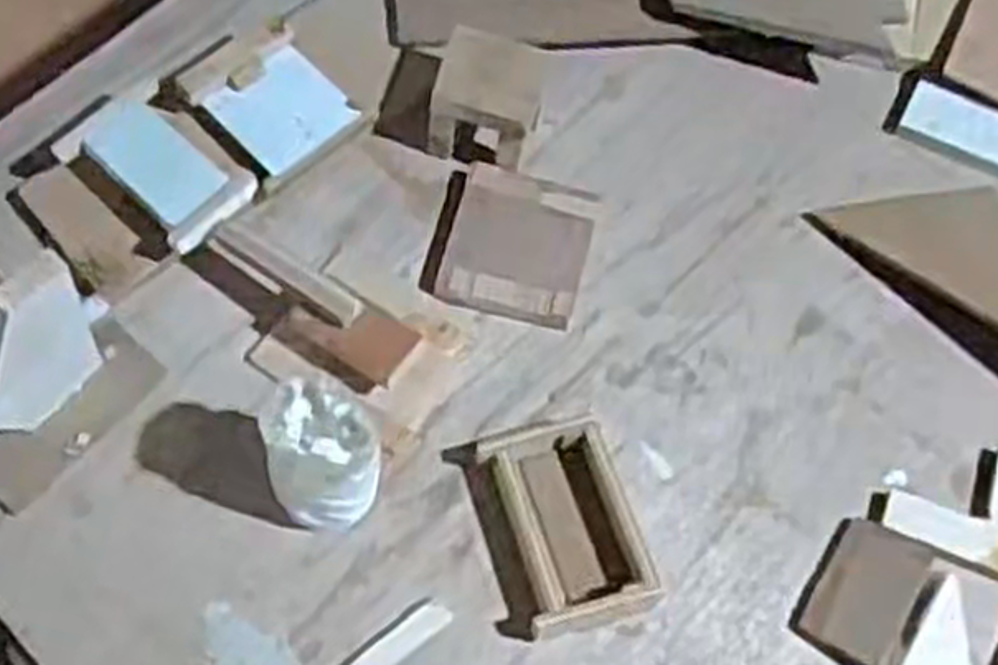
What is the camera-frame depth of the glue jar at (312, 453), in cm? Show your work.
Opposite edges: (319, 378), (320, 529)
Real size across the view ≈ 8.6 cm
Size in pixels = sqrt((320 - 319)^2 + (529 - 378)^2) = 151 px
Focal length ≈ 1260 px
Depth = focal length * real size / size in pixels = 1260 * 8.6 / 151 = 71.8 cm
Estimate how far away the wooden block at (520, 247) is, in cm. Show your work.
Opposite edges: (437, 225), (586, 265)
Real size across the view ≈ 10.3 cm
Size in pixels = sqrt((586 - 437)^2 + (265 - 225)^2) = 154 px
Depth = focal length * real size / size in pixels = 1260 * 10.3 / 154 = 84.3 cm
